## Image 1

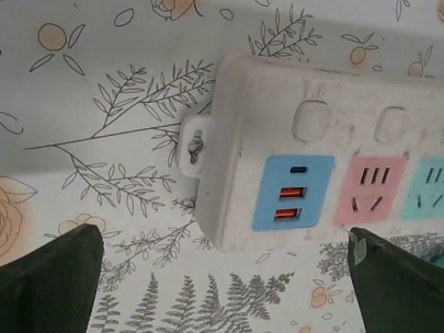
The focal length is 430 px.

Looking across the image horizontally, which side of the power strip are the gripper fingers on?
Left.
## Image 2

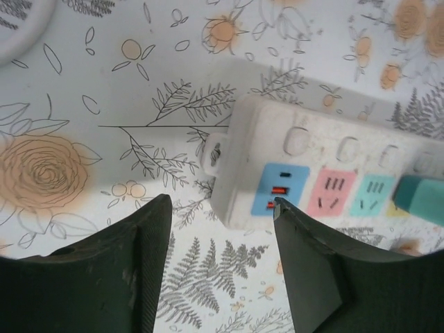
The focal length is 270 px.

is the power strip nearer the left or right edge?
Right.
